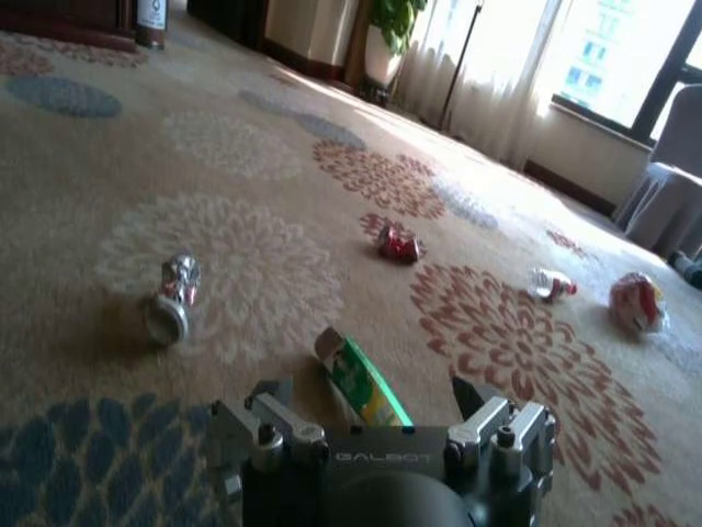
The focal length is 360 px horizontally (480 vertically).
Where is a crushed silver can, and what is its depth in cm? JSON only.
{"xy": [167, 307], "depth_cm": 46.1}
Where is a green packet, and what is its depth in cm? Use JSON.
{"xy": [369, 394], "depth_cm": 49.8}
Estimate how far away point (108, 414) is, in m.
0.388
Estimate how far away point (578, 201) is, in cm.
302.5
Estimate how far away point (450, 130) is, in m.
3.246
